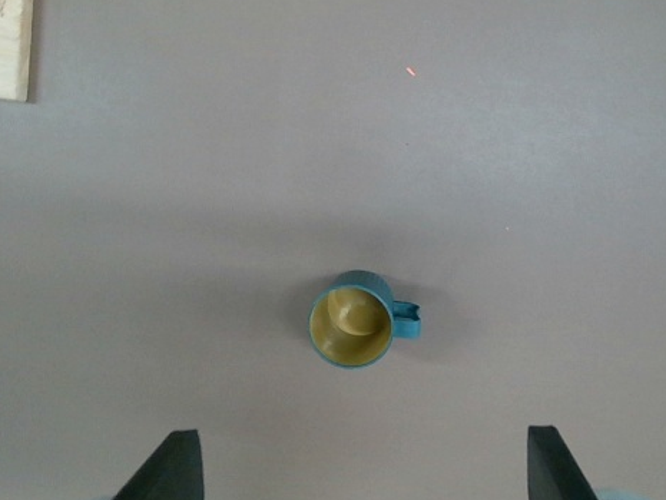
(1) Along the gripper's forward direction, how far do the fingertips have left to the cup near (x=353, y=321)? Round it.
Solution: About 16 in.
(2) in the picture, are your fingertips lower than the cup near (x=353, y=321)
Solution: Yep.
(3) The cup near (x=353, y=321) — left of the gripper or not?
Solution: Yep.
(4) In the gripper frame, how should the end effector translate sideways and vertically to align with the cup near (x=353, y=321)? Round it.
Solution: 1 in to the left, 3 in down.
